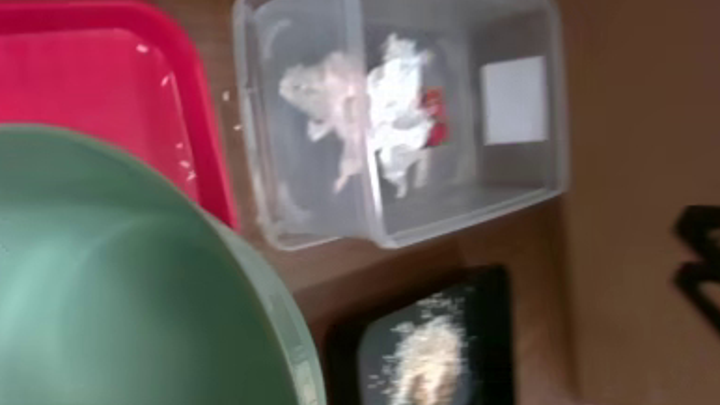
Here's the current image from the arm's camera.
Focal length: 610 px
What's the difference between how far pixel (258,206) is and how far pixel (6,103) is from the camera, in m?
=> About 0.133 m
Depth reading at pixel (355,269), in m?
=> About 0.517 m
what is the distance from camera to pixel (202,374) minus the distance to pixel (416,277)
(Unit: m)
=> About -0.456 m
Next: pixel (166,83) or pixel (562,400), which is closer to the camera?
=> Pixel (166,83)
